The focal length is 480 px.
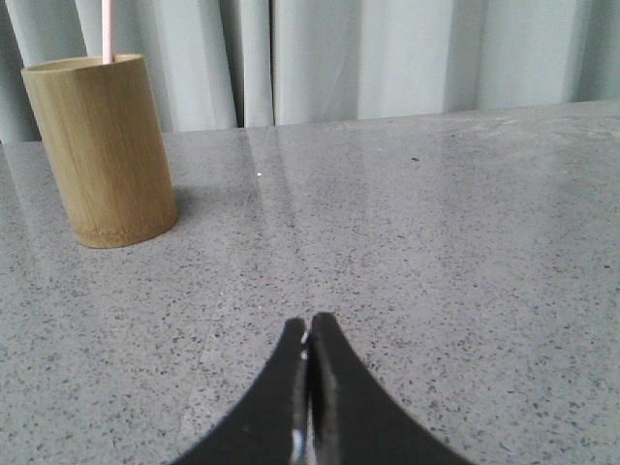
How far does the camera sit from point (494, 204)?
0.379m

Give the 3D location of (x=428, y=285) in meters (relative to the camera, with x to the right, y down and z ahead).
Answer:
(0.072, 0.038, 0.284)

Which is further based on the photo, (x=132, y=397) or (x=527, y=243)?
(x=527, y=243)

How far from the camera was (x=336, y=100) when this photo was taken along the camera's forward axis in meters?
0.683

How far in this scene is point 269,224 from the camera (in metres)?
0.377

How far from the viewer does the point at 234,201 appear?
42.4 cm

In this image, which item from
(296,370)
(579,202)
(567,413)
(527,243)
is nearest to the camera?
(296,370)

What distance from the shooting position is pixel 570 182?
40.8 centimetres

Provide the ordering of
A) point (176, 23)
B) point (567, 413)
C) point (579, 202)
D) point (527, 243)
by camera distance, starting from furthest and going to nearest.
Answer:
point (176, 23) → point (579, 202) → point (527, 243) → point (567, 413)

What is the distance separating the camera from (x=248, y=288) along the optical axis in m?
0.295

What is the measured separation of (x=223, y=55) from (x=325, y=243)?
406 millimetres

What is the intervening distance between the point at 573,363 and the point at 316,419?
178 millimetres

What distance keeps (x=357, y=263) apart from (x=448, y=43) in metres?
0.430

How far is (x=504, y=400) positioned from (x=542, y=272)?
0.111 meters

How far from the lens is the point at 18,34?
0.631m

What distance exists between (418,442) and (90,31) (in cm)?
69.0

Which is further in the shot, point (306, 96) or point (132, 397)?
point (306, 96)

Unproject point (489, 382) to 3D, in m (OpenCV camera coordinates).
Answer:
(0.081, 0.071, 0.213)

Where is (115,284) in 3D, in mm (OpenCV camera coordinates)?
(-124, 41, 311)

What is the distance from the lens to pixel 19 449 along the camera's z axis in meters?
0.198

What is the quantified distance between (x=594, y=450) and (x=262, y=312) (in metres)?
0.165

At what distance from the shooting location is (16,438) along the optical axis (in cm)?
20.4

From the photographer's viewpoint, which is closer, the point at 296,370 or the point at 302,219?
the point at 296,370
